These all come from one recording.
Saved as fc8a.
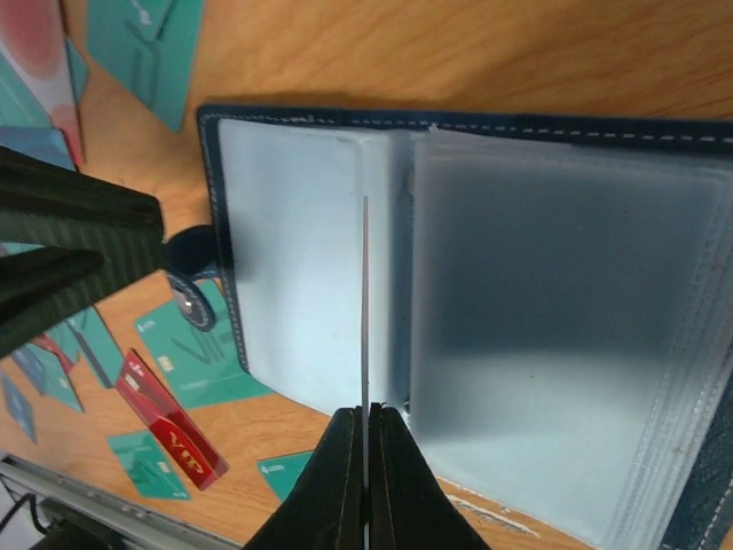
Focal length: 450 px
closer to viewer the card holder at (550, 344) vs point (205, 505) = the card holder at (550, 344)
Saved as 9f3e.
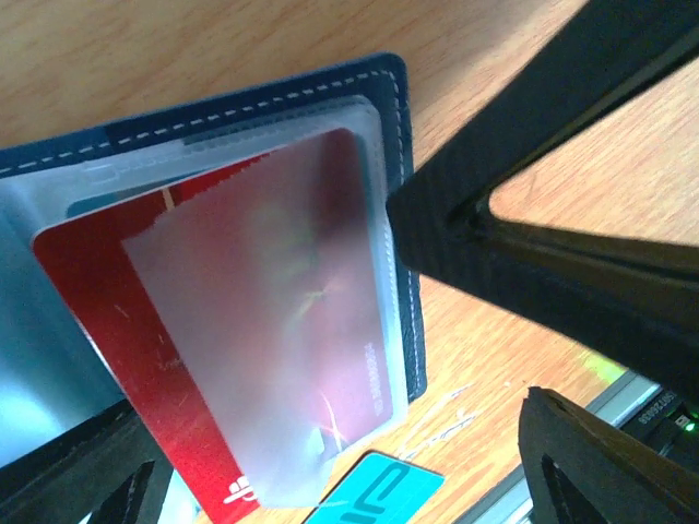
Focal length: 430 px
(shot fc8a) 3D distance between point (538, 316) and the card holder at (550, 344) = 7 millimetres
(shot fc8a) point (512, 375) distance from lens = 105 millimetres
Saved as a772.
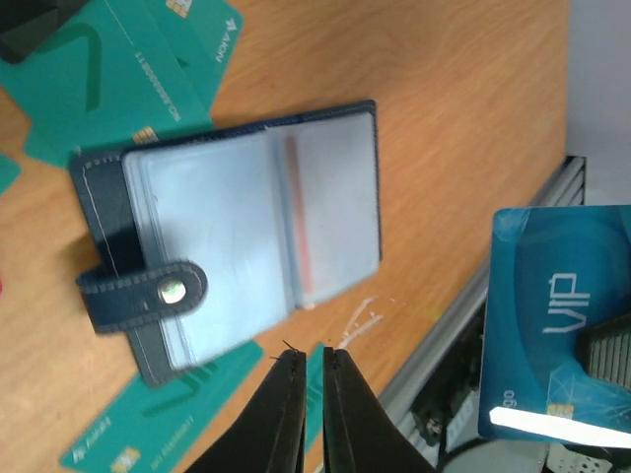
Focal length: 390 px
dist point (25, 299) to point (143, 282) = 41 millimetres
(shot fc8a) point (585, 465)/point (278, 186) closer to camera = point (585, 465)
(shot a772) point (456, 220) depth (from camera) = 322 millimetres
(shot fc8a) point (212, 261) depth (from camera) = 159 millimetres
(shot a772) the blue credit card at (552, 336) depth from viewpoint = 124 millimetres
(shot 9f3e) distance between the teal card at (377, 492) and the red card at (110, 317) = 126 millimetres
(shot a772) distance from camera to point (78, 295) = 143 millimetres
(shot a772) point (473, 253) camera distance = 357 millimetres
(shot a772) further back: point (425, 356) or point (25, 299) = point (425, 356)
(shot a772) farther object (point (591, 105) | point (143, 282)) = point (591, 105)
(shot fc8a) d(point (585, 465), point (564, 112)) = 79 millimetres
